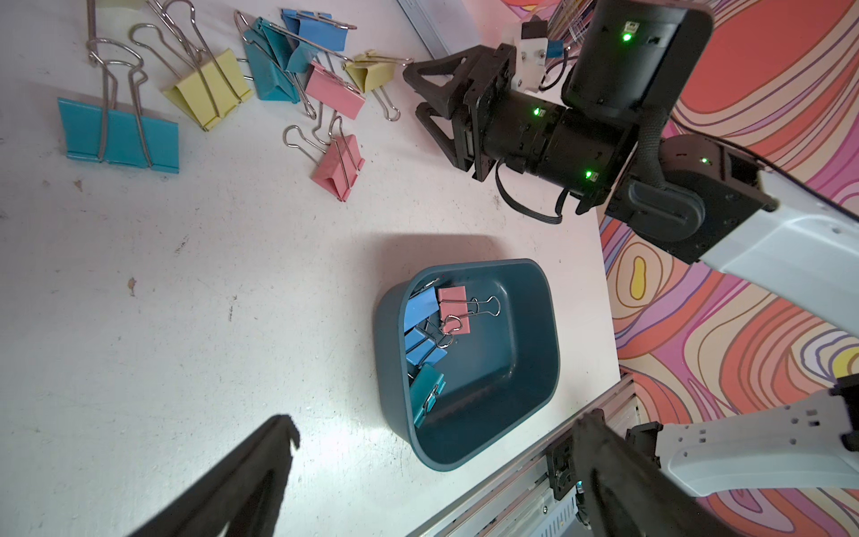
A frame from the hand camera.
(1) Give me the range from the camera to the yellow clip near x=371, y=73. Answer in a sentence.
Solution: The scene depth at the yellow clip near x=371, y=73 is 30.9 centimetres.
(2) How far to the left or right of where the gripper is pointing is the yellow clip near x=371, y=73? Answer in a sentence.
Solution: Relative to the jaws, the side-to-side position of the yellow clip near x=371, y=73 is 6.1 centimetres left.
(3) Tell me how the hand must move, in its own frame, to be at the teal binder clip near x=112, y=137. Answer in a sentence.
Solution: Using the gripper's own axes, the move from the fingertips to the teal binder clip near x=112, y=137 is 19.4 centimetres left, 7.0 centimetres up and 13.3 centimetres forward.
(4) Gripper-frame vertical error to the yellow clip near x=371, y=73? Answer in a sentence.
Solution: In the end effector frame, the vertical misalignment between the approach axis and the yellow clip near x=371, y=73 is 11.2 centimetres up.
